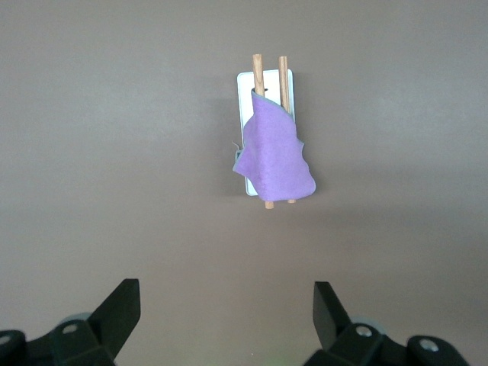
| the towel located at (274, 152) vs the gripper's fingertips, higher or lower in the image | higher |
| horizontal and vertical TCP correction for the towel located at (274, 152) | 53mm to the right, 88mm up |
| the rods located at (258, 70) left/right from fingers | 29mm to the right |
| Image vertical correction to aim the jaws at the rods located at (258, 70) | up |
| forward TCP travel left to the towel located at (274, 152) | 307mm |
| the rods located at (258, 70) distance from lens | 444mm |
